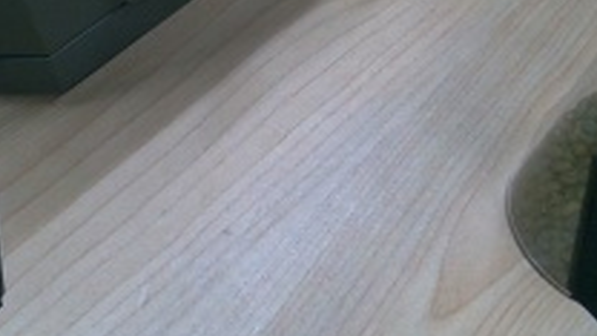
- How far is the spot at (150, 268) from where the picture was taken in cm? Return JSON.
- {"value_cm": 19.0}
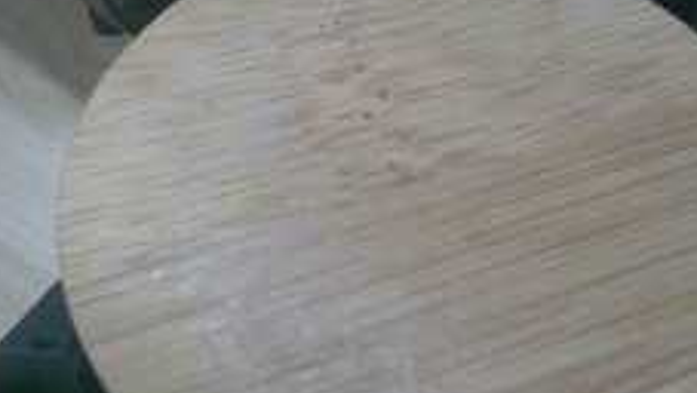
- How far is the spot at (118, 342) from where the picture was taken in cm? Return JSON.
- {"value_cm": 6.3}
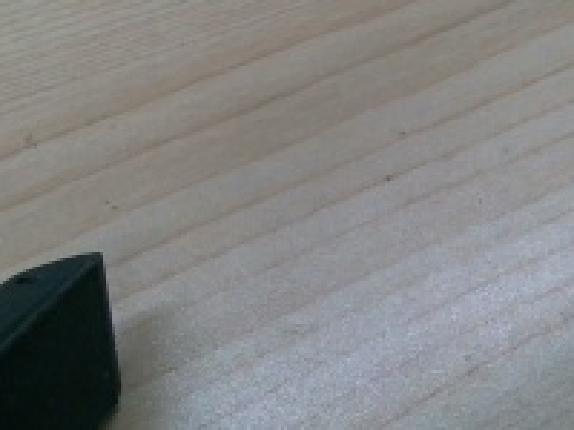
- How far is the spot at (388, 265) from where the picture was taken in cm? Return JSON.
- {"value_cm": 13.3}
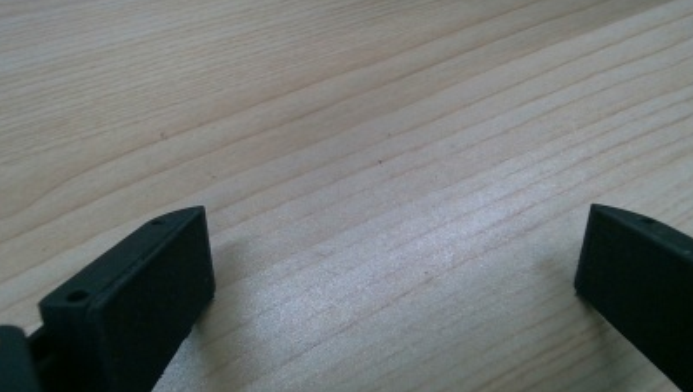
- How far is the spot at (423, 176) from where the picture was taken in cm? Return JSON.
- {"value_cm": 14.1}
